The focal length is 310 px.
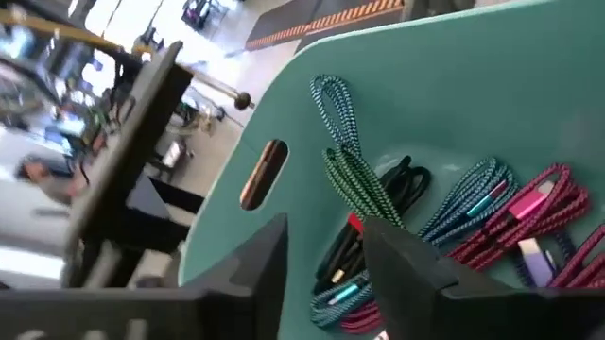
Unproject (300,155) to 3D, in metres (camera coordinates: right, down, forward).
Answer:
(-0.001, -0.012, 0.234)

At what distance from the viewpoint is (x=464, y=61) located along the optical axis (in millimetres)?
132

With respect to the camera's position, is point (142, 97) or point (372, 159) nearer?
point (372, 159)

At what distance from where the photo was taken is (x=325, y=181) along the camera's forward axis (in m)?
0.247

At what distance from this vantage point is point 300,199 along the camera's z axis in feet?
0.793

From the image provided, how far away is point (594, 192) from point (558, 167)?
0.018 metres

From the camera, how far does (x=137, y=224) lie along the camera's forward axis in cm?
61.7

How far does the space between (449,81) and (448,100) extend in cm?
1.3

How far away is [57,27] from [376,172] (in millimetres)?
935

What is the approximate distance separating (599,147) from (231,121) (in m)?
2.816

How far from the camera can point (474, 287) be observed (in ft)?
0.196

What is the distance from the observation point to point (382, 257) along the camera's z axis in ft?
0.288

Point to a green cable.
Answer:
(352, 169)

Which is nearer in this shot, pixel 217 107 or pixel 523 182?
pixel 523 182

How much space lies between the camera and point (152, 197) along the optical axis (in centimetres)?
77.6

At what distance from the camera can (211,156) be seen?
282.9cm

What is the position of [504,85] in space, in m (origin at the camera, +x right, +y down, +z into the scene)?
(0.089, -0.038, 0.134)

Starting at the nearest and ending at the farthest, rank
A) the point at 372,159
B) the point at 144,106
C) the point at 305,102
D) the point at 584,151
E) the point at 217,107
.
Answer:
the point at 584,151 → the point at 305,102 → the point at 372,159 → the point at 144,106 → the point at 217,107
